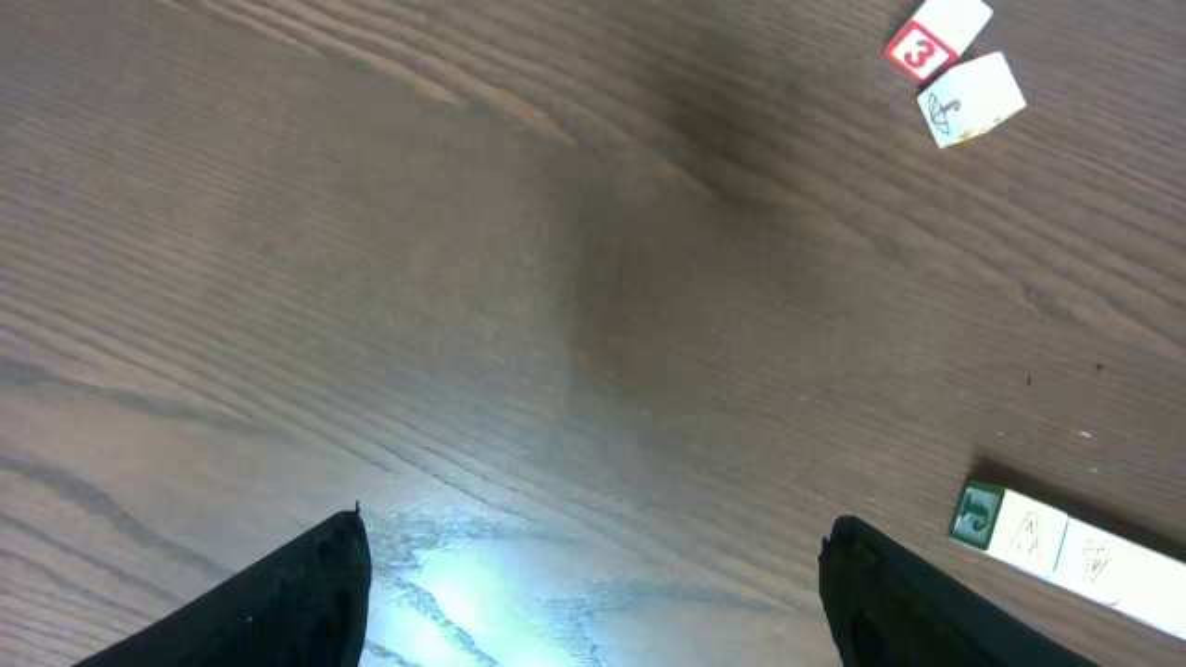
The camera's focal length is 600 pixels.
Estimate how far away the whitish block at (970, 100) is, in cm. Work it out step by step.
Actual size ≈ 3.4 cm
Edge pixels: (954, 67), (985, 130)
Size in pixels = √((985 - 954)² + (130 - 67)²) = 70 px
Depth = focal length · actual size / size in pixels = 600 · 3.4 / 70 = 29.1 cm
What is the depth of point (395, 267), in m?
0.30
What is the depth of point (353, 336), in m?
0.29
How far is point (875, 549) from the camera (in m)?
0.08
